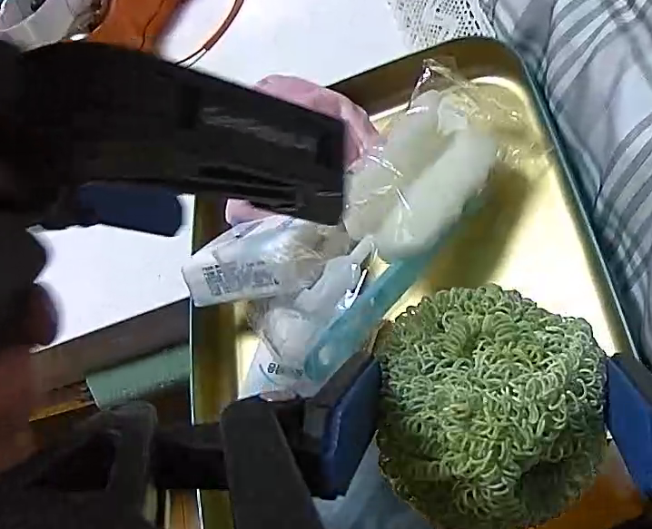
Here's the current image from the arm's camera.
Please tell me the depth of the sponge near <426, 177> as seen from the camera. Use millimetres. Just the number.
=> 305
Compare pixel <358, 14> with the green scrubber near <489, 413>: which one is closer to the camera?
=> green scrubber near <489, 413>
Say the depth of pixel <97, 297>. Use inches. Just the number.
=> 17.6
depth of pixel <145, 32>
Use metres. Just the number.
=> 0.546
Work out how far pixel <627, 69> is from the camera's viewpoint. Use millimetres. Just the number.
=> 259
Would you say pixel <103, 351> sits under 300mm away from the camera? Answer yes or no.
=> No.
